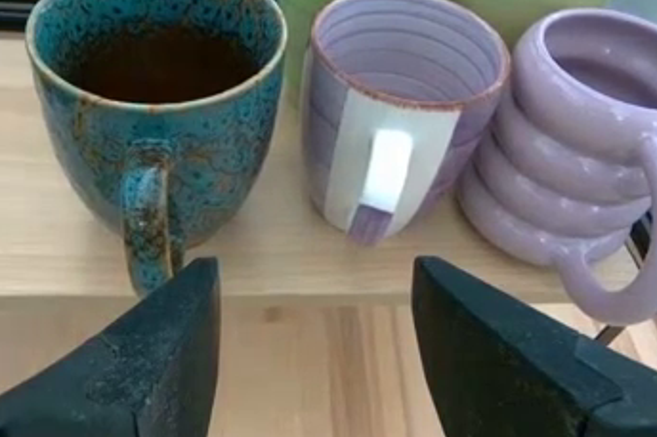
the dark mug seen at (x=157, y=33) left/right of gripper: left
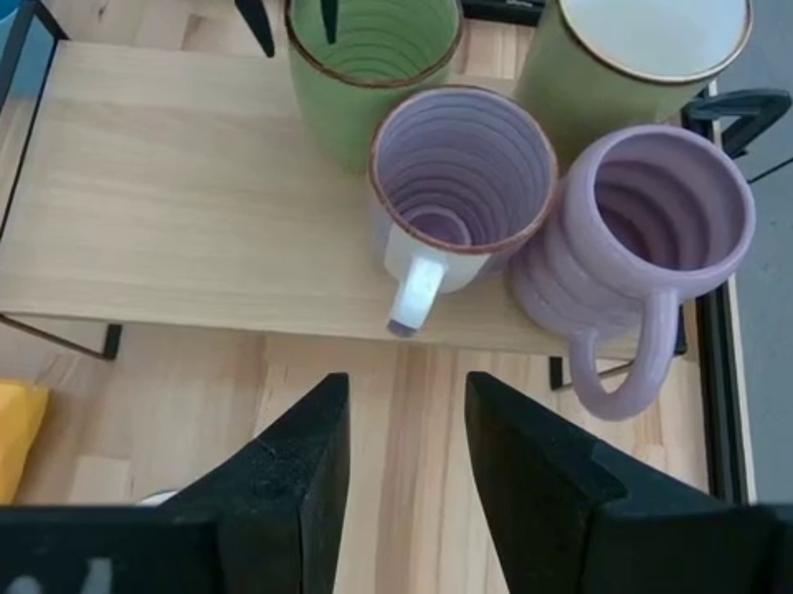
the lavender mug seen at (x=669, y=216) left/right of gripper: right
